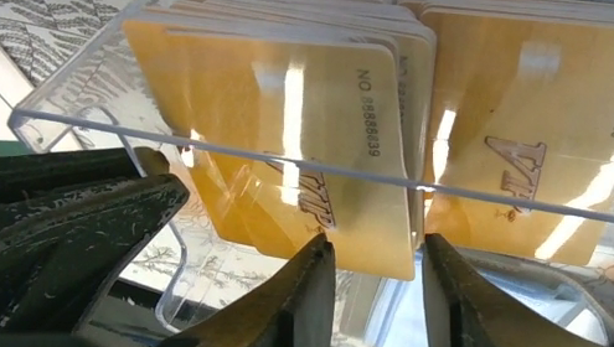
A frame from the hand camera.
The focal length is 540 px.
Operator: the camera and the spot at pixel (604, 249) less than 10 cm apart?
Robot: no
